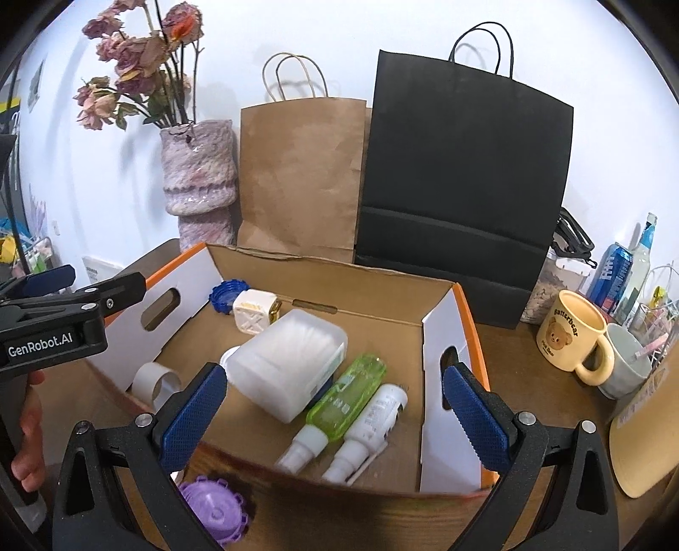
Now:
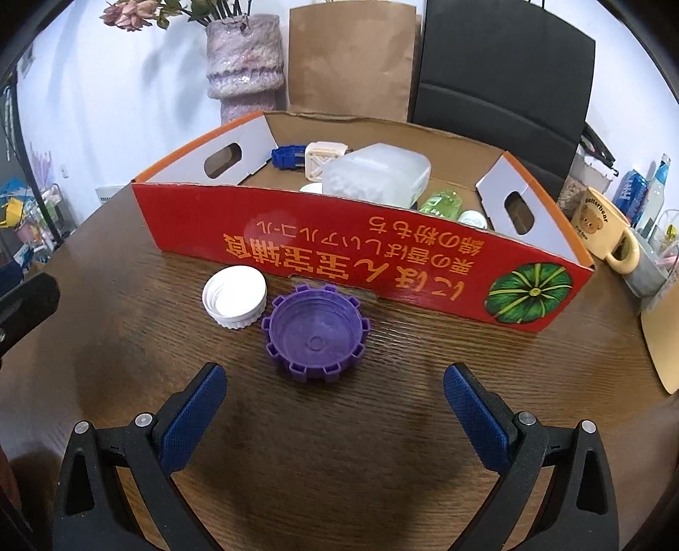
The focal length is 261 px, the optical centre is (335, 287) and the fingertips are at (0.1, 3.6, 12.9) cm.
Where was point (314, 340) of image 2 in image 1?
[215, 513]
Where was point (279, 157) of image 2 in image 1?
[215, 301]
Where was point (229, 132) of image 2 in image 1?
[168, 276]
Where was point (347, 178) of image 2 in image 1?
[247, 374]
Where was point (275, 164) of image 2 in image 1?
[213, 305]
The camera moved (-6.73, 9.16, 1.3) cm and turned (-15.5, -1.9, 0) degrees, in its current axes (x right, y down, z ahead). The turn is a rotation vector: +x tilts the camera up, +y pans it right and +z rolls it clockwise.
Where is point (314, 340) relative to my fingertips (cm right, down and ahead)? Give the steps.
In image 1: (215, 513)
Lens distortion: too large to triangulate
Depth ≈ 13.5 cm
Right of the camera = (x − centre x) × depth / focal length = (314 − 335) × 13.5 / 261 = -1.1 cm
Down from the camera = (y − centre y) × depth / focal length = (340 − 287) × 13.5 / 261 = 2.7 cm
From the fingertips = (right, down, depth) − fingertips = (-1.1, 2.7, 13.5) − (0.1, 3.6, 12.9) = (-1.2, -0.9, 0.6) cm
Between the fingers? maybe
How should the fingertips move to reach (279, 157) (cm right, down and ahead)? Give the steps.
In image 1: (215, 301)
Lens distortion: too large to triangulate
Depth ≈ 27.9 cm
Right of the camera ≈ -6.8 cm
Down from the camera ≈ -15.5 cm
From the fingertips = (right, down, depth) − fingertips = (-6.8, -15.5, 27.9) − (0.1, 3.6, 12.9) = (-6.9, -19.1, 15.0) cm
Between the fingers? no
